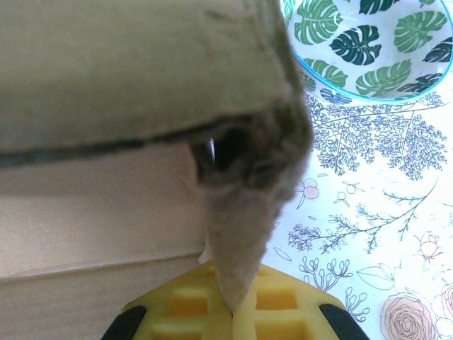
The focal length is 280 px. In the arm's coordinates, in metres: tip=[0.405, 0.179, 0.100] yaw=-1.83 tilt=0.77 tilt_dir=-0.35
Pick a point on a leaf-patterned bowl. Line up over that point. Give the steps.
Leaf-patterned bowl: pixel (378, 51)
Spot straight below the gripper: (218, 270)
Offset right in the picture ≈ 0.126 m
Offset up in the picture ≈ 0.161 m
Picture right, in the arm's axes = (cos(yaw), sin(yaw)) = (cos(-1.83), sin(-1.83)) = (-0.256, -0.967)
Picture up, in the arm's axes = (-sin(yaw), cos(yaw)) = (0.967, -0.256)
Move = offset right × picture right + offset up × picture up = 0.126 × (-0.256, -0.967) + 0.161 × (0.967, -0.256) = (0.123, -0.163) m
New position = tip + move = (0.405, 0.179) + (0.123, -0.163) = (0.528, 0.016) m
Length of the move = √(0.123² + (-0.163)²) = 0.204 m
Lined up before the move (within 0.02 m)? 0.204 ≥ 0.02, so no
